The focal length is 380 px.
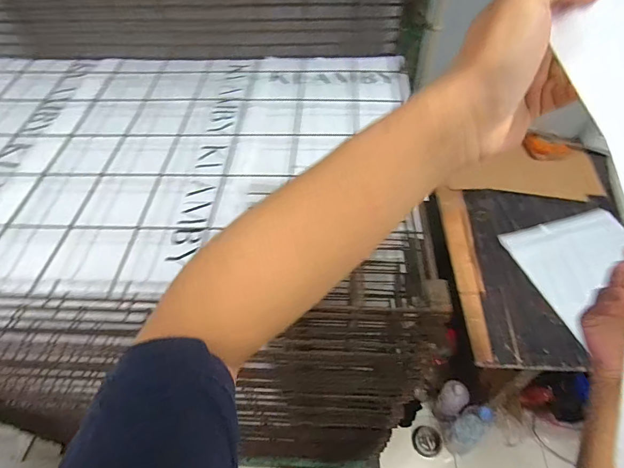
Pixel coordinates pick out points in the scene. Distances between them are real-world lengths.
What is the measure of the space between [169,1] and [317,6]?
0.967 feet

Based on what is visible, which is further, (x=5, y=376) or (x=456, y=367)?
(x=456, y=367)

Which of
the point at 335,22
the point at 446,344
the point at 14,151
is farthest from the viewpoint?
the point at 446,344

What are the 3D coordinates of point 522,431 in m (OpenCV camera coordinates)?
(0.662, 0.620, 1.205)

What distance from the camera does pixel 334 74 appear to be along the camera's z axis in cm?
79.2

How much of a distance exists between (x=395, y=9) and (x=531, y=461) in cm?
130.4

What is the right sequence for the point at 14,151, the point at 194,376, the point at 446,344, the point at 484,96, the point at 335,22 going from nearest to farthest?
the point at 484,96 < the point at 194,376 < the point at 14,151 < the point at 335,22 < the point at 446,344

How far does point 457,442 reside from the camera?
1266 mm

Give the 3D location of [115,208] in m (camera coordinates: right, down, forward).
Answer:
(-0.314, -0.041, 0.614)

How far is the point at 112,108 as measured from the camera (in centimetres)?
72.4

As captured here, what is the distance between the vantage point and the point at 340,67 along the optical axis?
803 mm

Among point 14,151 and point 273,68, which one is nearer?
point 14,151

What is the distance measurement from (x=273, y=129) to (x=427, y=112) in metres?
0.497

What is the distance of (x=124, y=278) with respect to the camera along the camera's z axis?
50.2cm

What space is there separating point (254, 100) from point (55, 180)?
36.5cm

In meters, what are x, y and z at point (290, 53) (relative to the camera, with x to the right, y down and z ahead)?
(-0.046, -0.390, 0.831)

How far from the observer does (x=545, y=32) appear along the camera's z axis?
7.58 inches

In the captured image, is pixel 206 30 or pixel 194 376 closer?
pixel 194 376

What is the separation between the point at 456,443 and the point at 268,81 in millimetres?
1254

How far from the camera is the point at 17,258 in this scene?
0.545m

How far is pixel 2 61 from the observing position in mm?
825

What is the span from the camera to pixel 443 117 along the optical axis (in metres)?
0.203

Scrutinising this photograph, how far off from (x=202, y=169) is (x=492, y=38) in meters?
0.534
